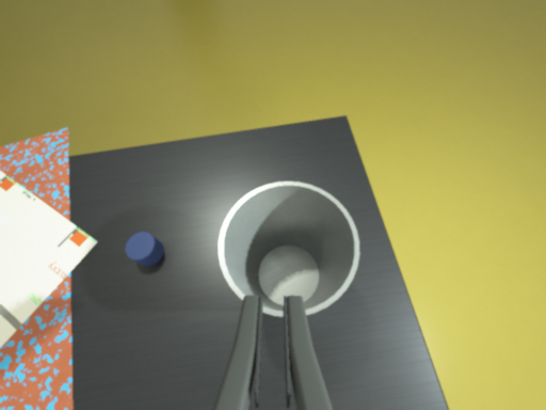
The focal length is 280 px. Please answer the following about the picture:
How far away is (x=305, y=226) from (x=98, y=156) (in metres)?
0.280

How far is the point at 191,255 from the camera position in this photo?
0.280 m

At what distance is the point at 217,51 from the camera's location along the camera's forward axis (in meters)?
1.661

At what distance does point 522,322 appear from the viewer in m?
0.932

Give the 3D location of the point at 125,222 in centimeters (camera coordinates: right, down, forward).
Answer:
(-16.2, 1.9, 30.1)

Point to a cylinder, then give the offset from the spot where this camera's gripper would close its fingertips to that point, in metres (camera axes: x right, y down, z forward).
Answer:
(144, 249), offset (-0.123, -0.006, 0.128)

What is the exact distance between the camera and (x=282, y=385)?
226mm

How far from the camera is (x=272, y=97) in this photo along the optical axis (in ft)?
4.807

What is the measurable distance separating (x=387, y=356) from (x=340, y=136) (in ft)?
0.777

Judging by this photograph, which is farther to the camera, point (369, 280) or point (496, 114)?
point (496, 114)

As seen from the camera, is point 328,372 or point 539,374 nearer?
point 328,372

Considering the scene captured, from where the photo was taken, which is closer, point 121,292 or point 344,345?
point 344,345

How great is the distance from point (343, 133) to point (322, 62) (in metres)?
1.438

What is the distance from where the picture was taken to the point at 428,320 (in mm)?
951

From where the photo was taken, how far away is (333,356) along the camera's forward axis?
0.768ft

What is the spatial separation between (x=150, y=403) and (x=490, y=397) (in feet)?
3.536

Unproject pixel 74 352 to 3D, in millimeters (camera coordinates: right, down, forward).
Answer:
(-178, 132, 246)

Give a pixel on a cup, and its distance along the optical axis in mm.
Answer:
(289, 247), 274 mm

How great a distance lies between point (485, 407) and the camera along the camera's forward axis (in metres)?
0.837
